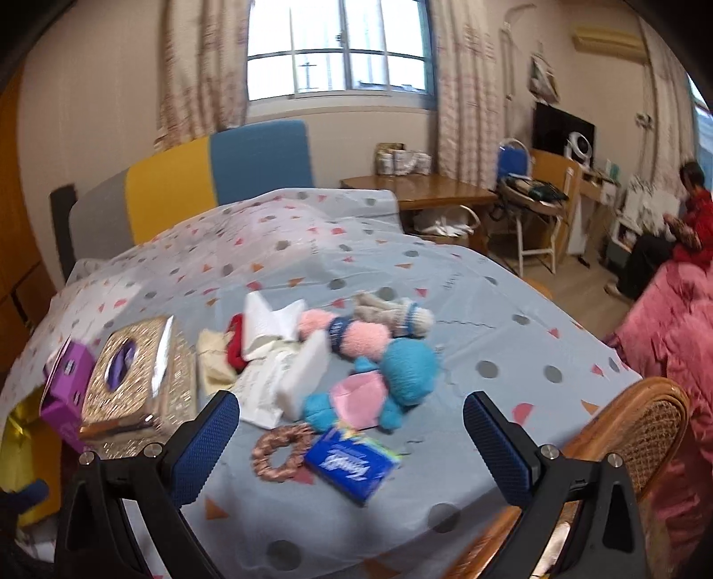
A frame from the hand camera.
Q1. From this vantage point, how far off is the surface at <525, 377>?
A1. 30.4 centimetres.

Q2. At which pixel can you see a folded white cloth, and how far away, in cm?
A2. <267, 324>, 36.0 centimetres

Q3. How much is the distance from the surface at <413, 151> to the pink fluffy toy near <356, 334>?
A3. 129.5 centimetres.

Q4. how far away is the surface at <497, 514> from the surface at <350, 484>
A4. 14.7 centimetres.

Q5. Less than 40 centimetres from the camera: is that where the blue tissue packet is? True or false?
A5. True.

